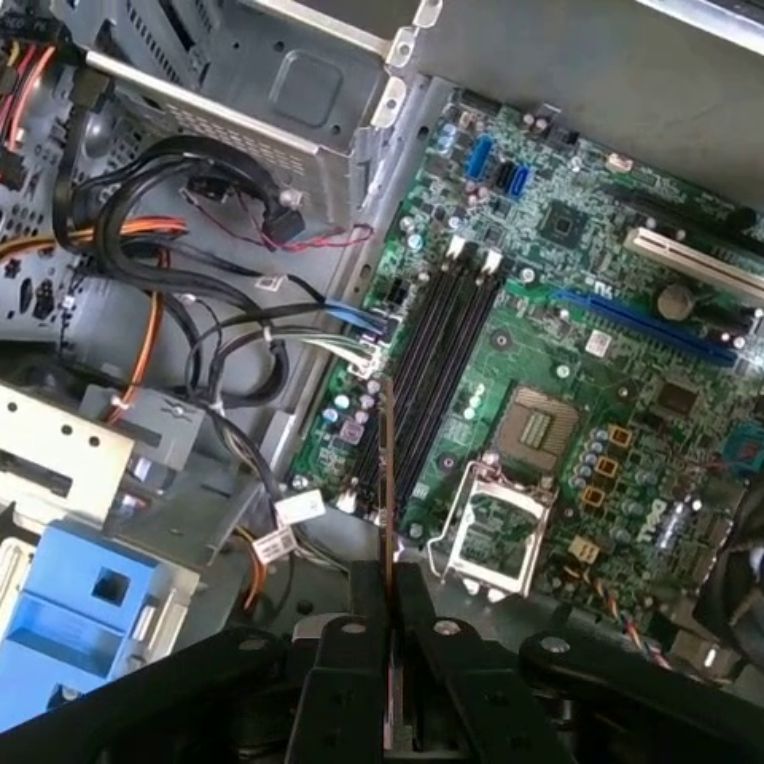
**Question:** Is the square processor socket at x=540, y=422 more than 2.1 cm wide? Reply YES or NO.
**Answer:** YES.

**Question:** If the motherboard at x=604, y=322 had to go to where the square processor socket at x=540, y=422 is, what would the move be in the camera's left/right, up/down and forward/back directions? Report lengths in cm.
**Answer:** 3.5 cm left, 5.6 cm down, 0.5 cm forward.

